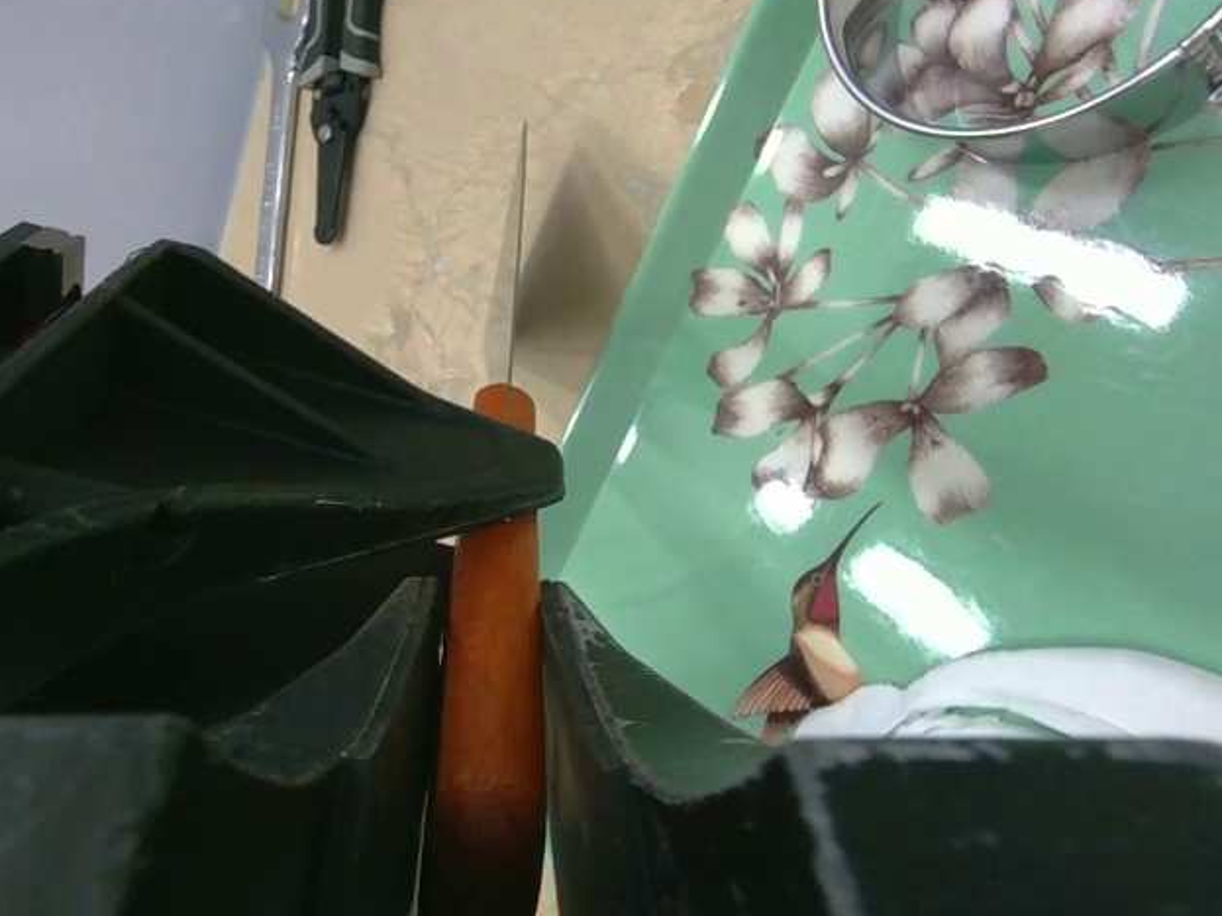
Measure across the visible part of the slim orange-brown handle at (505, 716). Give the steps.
Actual span ≈ 1.3 cm
Edge pixels: (444, 711), (541, 719)
Apparent span = sqrt((541 - 444)^2 + (719 - 711)^2) = 97 px
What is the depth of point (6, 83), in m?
0.446
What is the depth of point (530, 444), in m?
0.157
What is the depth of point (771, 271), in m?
0.233
